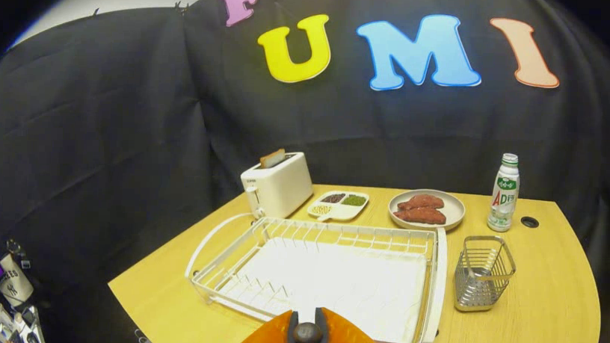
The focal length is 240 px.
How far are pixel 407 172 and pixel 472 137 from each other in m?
0.261

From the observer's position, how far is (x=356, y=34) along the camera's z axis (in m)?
0.698

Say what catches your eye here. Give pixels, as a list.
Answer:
- dish rack (430,288)

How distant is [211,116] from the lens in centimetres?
110.7

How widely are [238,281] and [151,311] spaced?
221mm

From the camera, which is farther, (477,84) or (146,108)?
(146,108)

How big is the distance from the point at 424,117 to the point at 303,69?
0.463 m

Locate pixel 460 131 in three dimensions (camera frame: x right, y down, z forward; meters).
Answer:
(0.460, -0.163, 0.629)

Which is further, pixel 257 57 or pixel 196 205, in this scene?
pixel 196 205

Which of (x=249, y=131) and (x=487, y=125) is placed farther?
(x=249, y=131)

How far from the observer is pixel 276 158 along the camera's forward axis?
750 millimetres

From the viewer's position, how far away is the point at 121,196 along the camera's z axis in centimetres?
85.3

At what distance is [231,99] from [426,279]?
1.037m

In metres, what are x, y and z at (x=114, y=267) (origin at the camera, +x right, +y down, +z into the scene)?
(-0.877, 0.437, 0.775)

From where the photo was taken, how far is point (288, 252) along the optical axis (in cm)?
49.8

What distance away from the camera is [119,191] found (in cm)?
84.9

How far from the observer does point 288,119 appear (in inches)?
36.58

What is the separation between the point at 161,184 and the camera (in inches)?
39.16
